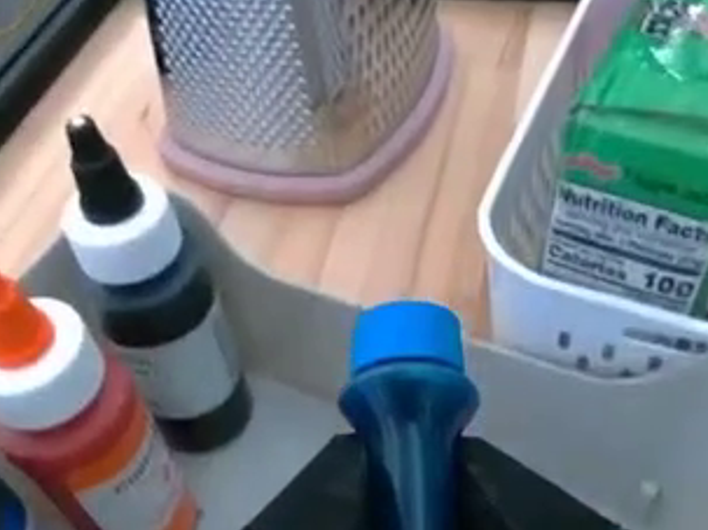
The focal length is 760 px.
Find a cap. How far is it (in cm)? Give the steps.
Location: (407, 330)
Edges: (354, 339), (462, 334)
Size in pixels = √((462 - 354)² + (339 - 334)²) = 108 px
Actual size ≈ 1.5 cm
Depth = focal length · actual size / size in pixels = 760 · 1.5 / 108 = 10.6 cm
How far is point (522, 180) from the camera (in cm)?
21.6
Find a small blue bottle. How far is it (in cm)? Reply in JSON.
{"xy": [412, 393], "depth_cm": 9.7}
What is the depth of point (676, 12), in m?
0.167
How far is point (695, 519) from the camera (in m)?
0.199
